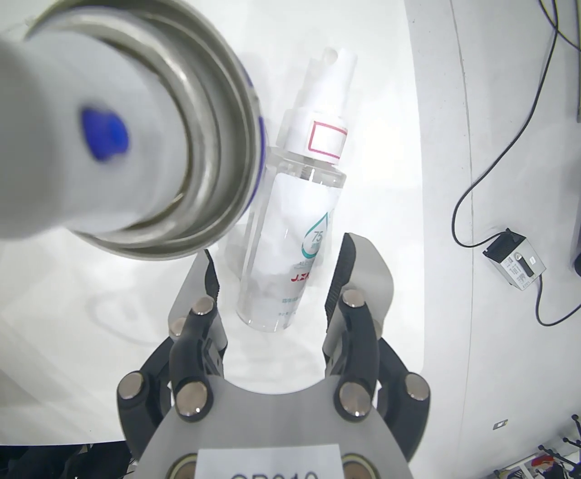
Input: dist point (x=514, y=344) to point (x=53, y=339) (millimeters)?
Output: around 1601 millimeters
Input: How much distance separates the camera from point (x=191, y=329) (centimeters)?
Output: around 7.7 centimeters
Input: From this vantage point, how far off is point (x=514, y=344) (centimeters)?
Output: around 97.4 centimeters
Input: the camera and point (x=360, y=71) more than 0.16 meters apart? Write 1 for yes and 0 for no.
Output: 0
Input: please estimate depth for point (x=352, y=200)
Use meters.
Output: around 0.136 meters
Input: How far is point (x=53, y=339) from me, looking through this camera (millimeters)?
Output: around 179 millimeters
